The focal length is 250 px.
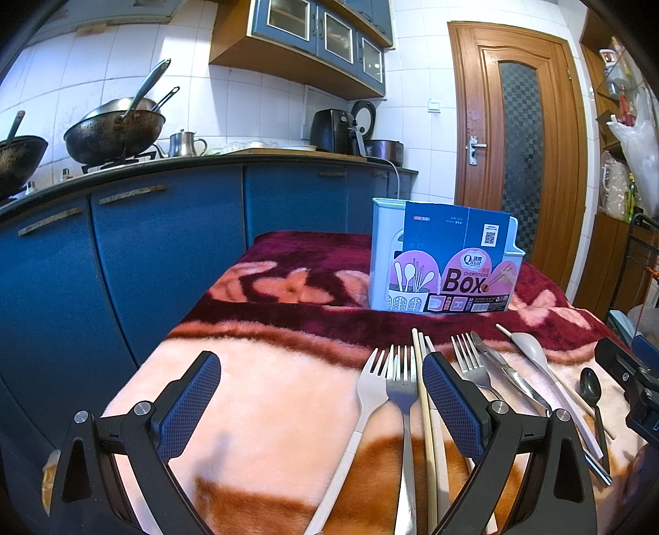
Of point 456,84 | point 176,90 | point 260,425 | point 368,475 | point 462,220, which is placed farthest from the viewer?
point 456,84

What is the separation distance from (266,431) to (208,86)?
125.0 centimetres

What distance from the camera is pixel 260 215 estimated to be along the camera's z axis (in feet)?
2.171

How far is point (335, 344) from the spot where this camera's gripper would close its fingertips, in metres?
0.081

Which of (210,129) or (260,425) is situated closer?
(260,425)

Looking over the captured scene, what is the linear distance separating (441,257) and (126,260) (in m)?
0.545

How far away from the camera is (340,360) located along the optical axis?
0.632ft

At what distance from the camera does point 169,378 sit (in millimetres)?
163

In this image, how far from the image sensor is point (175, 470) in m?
0.096

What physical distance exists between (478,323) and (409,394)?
0.137 meters

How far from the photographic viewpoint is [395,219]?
0.231m

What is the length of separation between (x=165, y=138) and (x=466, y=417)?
1.138 m

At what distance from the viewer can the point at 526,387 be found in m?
0.143

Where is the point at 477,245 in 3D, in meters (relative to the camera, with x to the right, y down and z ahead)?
(0.157, -0.037, 0.223)

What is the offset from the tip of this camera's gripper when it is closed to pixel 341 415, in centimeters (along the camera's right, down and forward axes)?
(1.1, 5.0, 1.5)

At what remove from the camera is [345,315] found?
254 mm

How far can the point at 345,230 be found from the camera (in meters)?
1.012

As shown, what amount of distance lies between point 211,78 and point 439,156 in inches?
52.61

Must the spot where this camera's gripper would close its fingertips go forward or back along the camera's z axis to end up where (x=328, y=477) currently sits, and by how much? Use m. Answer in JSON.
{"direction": "back", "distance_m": 0.025}

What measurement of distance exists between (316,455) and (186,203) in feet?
1.779

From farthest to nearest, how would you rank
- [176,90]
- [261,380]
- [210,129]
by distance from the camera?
[210,129]
[176,90]
[261,380]

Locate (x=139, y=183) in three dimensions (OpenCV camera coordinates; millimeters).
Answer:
(-367, -196, 380)

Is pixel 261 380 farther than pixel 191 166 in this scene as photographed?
No

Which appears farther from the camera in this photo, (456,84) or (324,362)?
(456,84)

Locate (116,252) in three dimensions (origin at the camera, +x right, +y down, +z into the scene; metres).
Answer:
(-0.414, -0.059, 0.380)

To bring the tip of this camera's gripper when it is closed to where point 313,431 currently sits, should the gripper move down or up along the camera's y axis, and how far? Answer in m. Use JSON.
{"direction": "down", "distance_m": 0.055}

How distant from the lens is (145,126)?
42.6 cm
